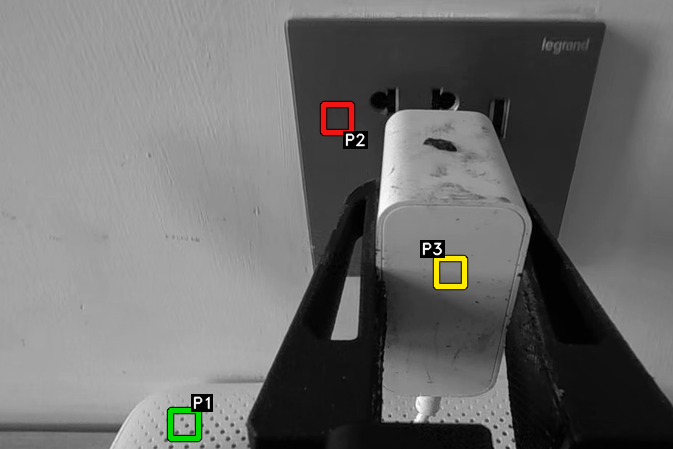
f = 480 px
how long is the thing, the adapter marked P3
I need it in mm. 74
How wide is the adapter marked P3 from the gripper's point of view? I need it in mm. 30
